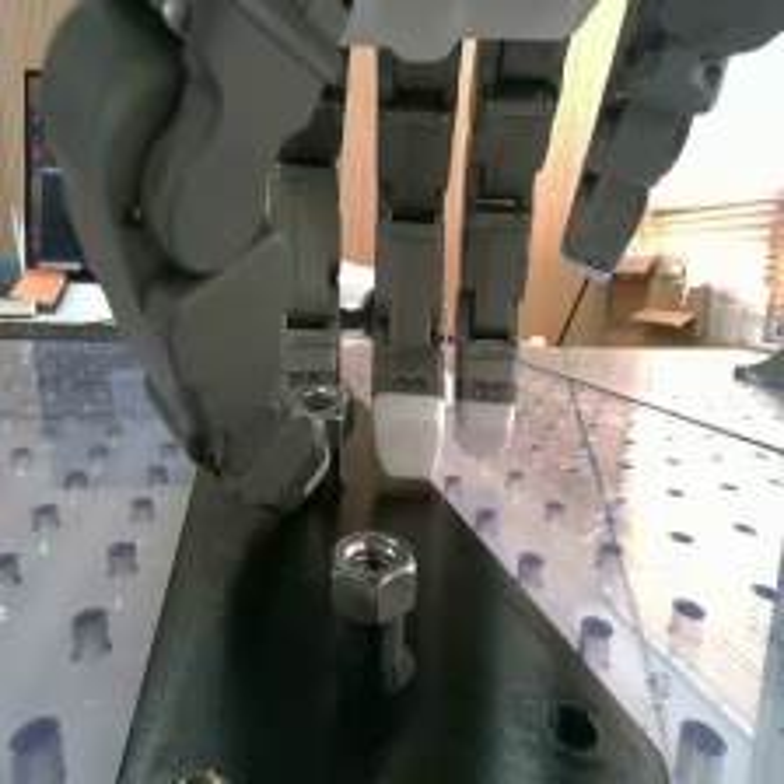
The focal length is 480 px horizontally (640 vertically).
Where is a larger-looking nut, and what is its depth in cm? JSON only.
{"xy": [372, 575], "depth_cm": 7.0}
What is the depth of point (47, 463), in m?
0.167
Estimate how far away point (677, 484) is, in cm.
17.6
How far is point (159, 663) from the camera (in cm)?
7.4
